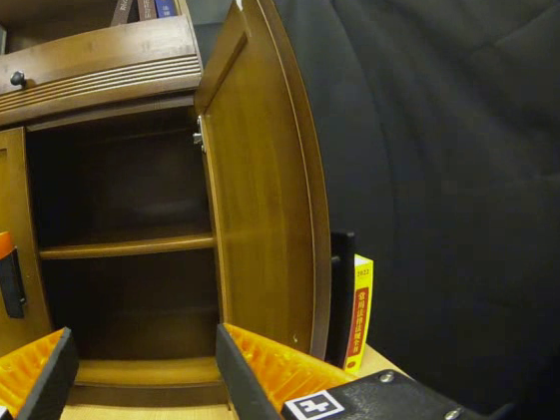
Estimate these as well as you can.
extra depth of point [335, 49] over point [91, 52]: 402 mm
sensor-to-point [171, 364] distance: 314 mm
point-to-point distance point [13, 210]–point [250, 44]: 245 mm
